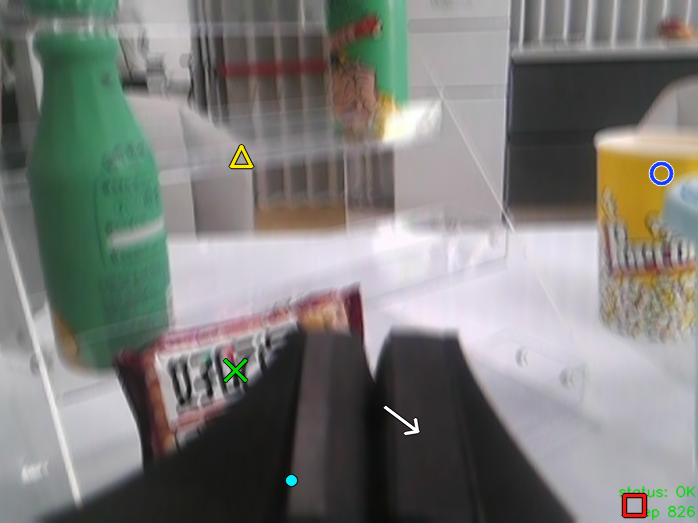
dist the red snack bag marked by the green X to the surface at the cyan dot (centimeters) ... 27.8
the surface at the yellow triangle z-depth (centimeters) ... 45.9
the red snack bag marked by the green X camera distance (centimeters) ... 34.8
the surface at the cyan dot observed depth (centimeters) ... 7.7
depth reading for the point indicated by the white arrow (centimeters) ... 8.3
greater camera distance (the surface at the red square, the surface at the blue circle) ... surface at the blue circle
